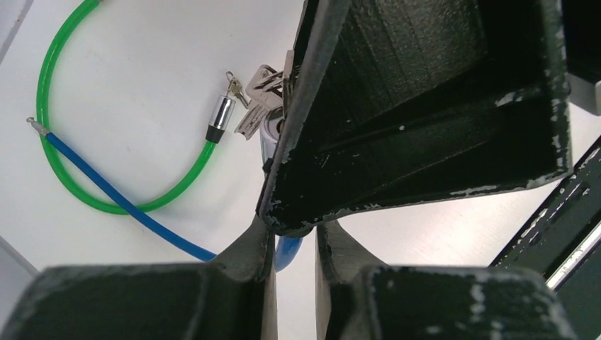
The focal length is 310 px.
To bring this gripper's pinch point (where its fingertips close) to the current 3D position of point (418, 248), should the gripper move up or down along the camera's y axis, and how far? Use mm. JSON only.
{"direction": "down", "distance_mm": 73}

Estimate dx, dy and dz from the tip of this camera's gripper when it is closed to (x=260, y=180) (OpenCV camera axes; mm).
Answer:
(-51, -5, 236)

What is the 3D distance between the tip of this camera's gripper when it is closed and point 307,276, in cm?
25.5

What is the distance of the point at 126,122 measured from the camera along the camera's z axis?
1.375 feet

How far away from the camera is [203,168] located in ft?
1.310

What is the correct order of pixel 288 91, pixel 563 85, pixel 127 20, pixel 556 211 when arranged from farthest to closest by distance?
pixel 127 20
pixel 556 211
pixel 288 91
pixel 563 85

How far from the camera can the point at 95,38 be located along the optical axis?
1.399 ft

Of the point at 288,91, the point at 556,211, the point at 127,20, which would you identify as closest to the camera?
the point at 288,91

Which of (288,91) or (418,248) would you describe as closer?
(288,91)

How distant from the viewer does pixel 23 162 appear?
45.4cm

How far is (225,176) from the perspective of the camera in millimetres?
394

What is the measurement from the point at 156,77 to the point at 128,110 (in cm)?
6.1

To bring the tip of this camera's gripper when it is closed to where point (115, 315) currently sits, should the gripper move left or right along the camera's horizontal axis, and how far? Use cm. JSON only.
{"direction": "left", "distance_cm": 1.8}

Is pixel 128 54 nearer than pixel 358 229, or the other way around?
pixel 358 229

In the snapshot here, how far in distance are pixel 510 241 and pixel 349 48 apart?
1.190 feet

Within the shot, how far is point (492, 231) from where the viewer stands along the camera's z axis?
0.336 meters

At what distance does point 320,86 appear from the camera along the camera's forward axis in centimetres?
6.9

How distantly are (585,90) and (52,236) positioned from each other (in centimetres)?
58.8

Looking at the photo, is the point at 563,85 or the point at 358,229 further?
the point at 358,229

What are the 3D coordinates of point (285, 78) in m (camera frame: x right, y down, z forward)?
(-0.006, -0.031, 0.102)

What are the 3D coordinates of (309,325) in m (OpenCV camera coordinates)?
(0.009, 0.193, 0.379)

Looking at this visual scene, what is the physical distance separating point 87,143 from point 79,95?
2.73 inches

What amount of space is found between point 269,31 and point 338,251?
35.7 cm

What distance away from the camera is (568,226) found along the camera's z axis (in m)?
0.321

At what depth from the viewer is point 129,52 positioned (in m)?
0.416

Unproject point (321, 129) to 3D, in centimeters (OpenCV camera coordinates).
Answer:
(0.5, -1.0, 7.7)

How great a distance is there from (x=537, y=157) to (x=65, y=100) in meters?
0.551
